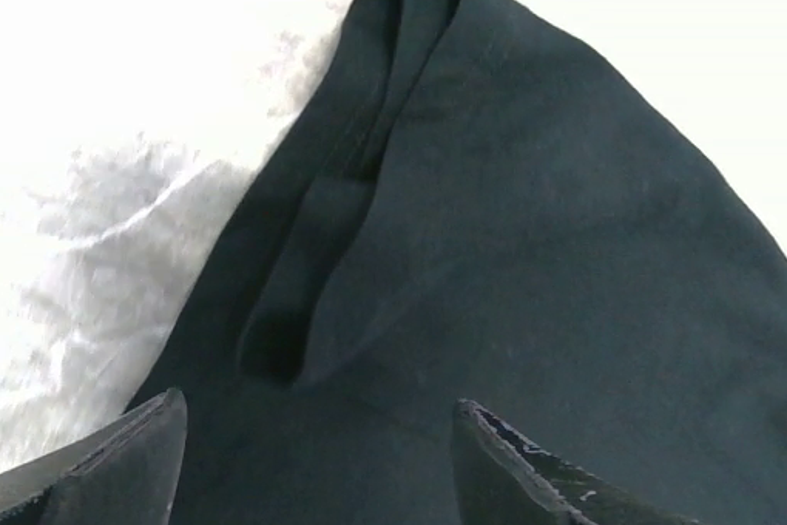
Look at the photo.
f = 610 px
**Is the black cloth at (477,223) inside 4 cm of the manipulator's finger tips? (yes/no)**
No

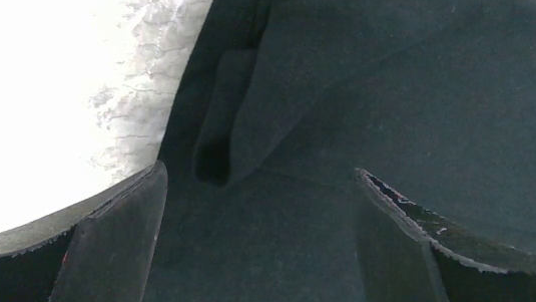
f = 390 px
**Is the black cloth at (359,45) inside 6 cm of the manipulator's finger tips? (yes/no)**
No

